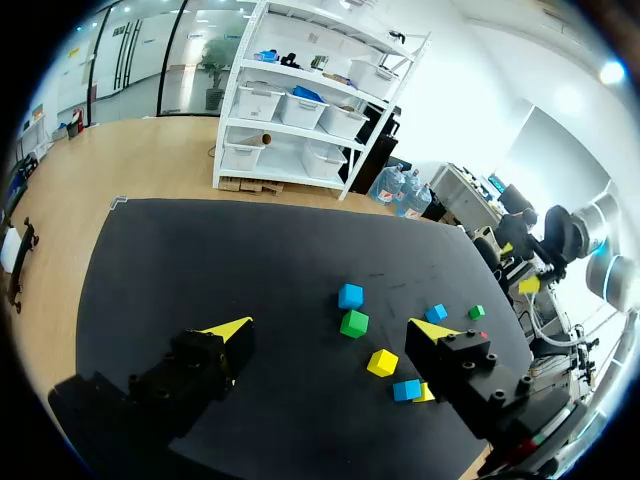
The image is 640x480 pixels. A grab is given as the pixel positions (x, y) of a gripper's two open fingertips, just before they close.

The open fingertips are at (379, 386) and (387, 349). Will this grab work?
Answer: Yes

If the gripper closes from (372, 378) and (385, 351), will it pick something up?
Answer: Yes

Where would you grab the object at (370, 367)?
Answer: [[370, 386], [386, 345]]

